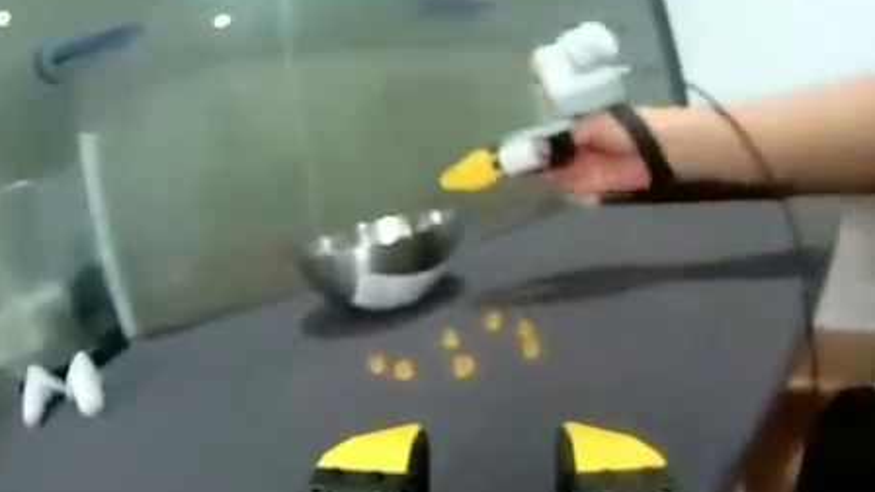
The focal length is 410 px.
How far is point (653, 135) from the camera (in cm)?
33.1
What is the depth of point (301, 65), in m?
0.690
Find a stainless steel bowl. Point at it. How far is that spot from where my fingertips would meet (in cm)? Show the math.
Where the fingertips would meet: pixel (482, 389), depth ≈ 12.4 cm
Stainless steel bowl: pixel (383, 264), depth ≈ 40.1 cm
Forward = object depth - fingertip depth = 40.1 - 12.4 = 27.7 cm
Right of the fingertips ≈ -10.4 cm
Down from the fingertips ≈ -1.6 cm
Total distance = √(forward² + right² + down²) = √(27.7² + (-10.4)² + (-1.6)²) = 29.6 cm
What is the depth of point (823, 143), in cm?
25.0
